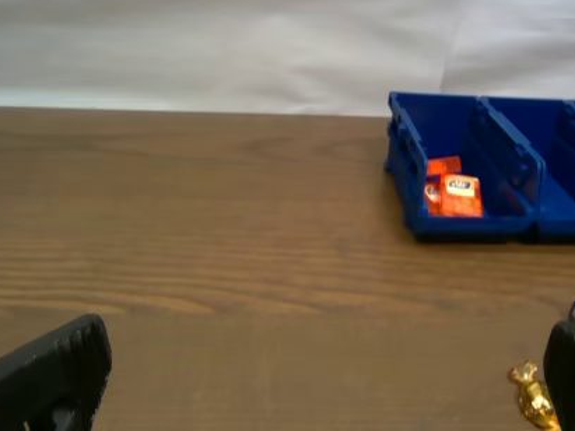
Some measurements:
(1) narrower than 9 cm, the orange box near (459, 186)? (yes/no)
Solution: yes
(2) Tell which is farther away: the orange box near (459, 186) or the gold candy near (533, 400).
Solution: the orange box
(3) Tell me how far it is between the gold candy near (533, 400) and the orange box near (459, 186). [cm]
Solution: 19.3 cm
